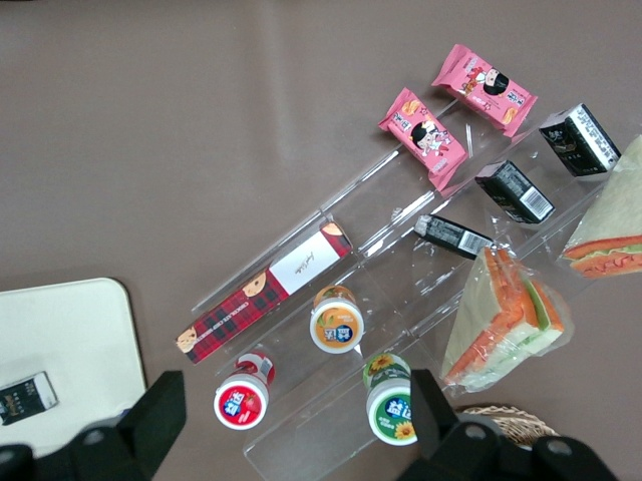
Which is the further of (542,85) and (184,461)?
(184,461)

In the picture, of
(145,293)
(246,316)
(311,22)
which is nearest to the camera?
(246,316)

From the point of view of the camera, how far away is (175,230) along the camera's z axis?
0.55m

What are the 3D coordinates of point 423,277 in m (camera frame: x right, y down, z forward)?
(0.140, 0.051, 0.552)

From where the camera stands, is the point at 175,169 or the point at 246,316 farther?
the point at 175,169

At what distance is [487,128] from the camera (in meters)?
0.53

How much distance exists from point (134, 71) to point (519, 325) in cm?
56.7

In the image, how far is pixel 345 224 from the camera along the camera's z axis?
0.55 meters

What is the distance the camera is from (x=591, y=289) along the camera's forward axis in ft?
1.81

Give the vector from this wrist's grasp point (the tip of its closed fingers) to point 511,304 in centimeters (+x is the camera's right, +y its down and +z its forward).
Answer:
(16.5, -0.1, 16.6)

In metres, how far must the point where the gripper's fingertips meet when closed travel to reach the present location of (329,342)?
0.24

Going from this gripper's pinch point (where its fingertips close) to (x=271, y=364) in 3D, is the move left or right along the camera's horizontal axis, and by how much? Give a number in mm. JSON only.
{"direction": "left", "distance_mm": 58}

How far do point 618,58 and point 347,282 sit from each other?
48.0 centimetres

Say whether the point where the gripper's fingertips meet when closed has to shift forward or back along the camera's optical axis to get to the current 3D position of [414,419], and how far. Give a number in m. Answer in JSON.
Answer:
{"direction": "back", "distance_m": 0.021}

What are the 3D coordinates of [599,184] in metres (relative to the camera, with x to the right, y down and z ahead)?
(0.305, -0.063, 0.427)

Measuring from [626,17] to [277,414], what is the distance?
0.74m

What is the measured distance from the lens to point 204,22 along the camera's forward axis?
52.7 centimetres

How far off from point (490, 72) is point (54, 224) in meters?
0.63

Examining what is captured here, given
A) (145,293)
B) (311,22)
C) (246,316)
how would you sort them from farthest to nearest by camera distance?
1. (145,293)
2. (311,22)
3. (246,316)

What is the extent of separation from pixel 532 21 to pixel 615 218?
0.33 metres

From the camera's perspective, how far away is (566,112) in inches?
15.97

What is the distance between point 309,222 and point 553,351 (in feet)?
1.32

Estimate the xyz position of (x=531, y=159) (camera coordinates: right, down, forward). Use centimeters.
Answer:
(28.6, -11.3, 53.3)

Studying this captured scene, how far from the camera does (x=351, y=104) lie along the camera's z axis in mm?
533

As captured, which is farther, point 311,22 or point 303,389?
point 303,389

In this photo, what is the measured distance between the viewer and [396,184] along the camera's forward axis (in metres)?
0.54

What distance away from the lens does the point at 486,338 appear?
13.27 inches
